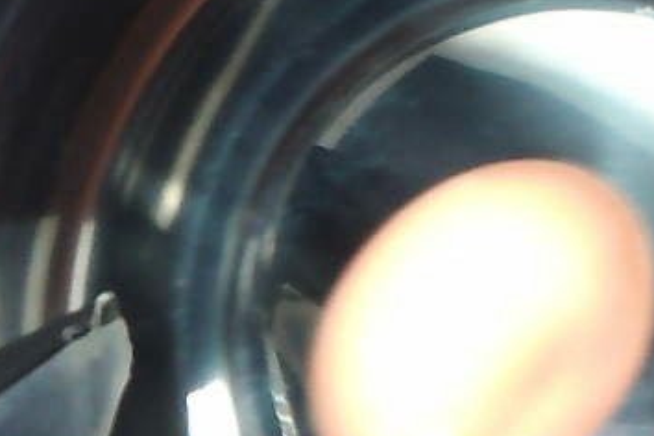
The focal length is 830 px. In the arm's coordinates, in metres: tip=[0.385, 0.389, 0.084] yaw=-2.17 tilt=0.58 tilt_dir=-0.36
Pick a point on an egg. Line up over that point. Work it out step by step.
Egg: at (483, 329)
Spot straight below the gripper: (418, 318)
Error right in the image ≈ 0.013 m
Error up in the image ≈ -0.001 m
Image right, in the arm's axes = (cos(yaw), sin(yaw)) = (cos(-2.17), sin(-2.17)) = (-0.564, -0.826)
Image up, in the arm's axes = (-sin(yaw), cos(yaw)) = (0.826, -0.564)
Move = error right × image right + error up × image up = 0.013 × (-0.564, -0.826) + (-0.001) × (0.826, -0.564) = (-0.008, -0.010) m
New position = tip + move = (0.385, 0.389) + (-0.008, -0.010) = (0.377, 0.379) m
Length of the move = √((-0.008)² + (-0.010)²) = 0.013 m
Already lined up (within 0.02 m)? 0.013 < 0.02, so yes
